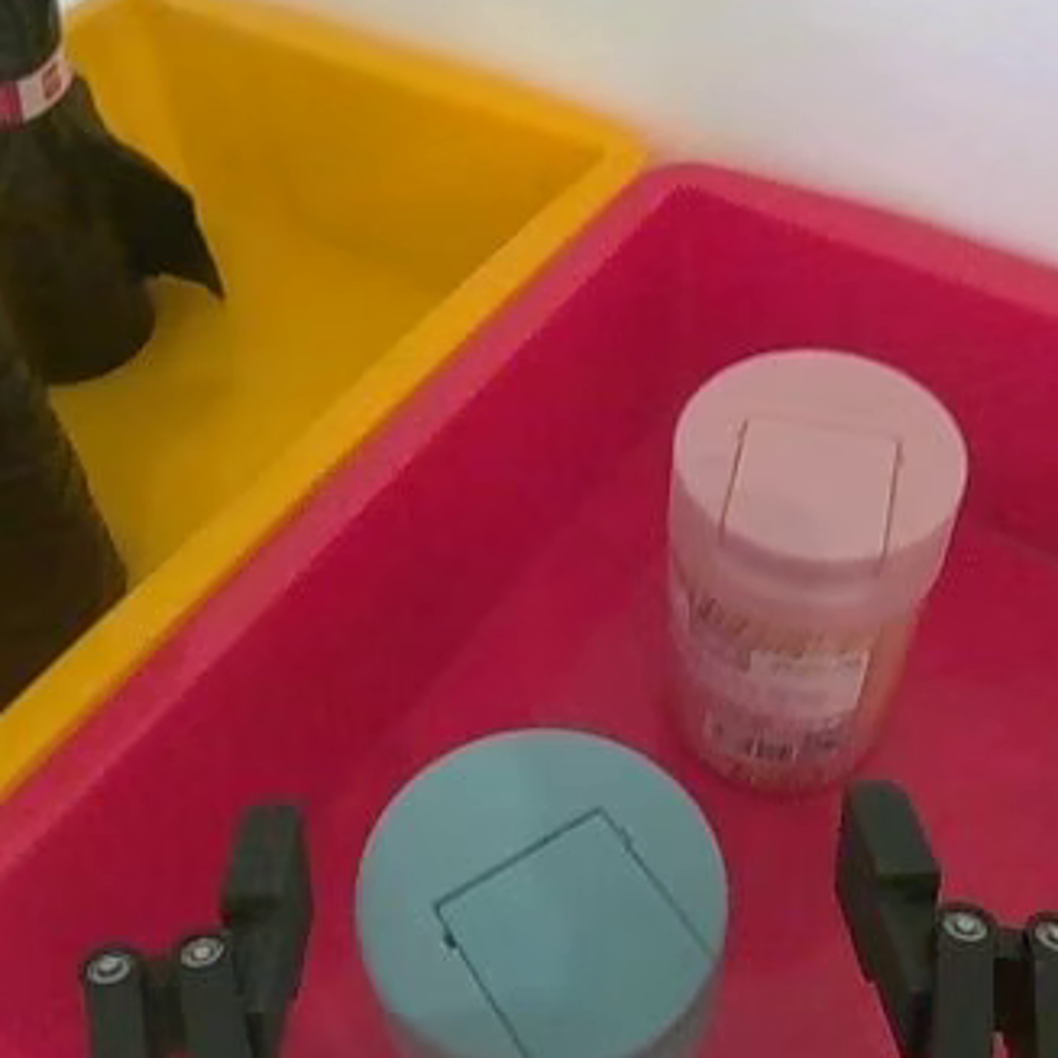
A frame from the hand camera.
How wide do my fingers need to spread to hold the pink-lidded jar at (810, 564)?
4.6 centimeters
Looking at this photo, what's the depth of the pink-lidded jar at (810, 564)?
20.5 centimeters
